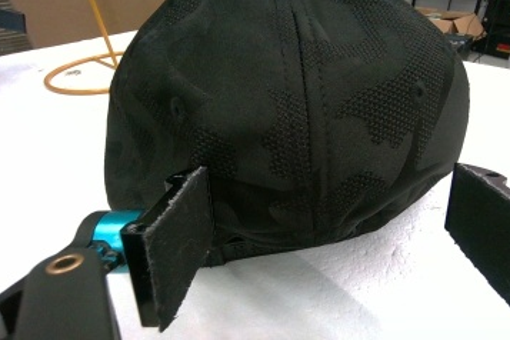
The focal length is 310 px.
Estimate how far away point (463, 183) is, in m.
0.092
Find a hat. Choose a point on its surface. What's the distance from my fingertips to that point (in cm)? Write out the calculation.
Where the fingertips would meet: at (321, 186), depth ≈ 11.2 cm
Hat: at (297, 93), depth ≈ 9.3 cm
Forward = object depth - fingertip depth = 9.3 - 11.2 = -1.9 cm
Right of the fingertips ≈ -0.9 cm
Down from the fingertips ≈ -2.9 cm
Straight-line distance = √(forward² + right² + down²) = √((-1.9)² + (-0.9)² + (-2.9)²) = 3.6 cm
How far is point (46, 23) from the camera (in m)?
1.543
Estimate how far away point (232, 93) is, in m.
0.097
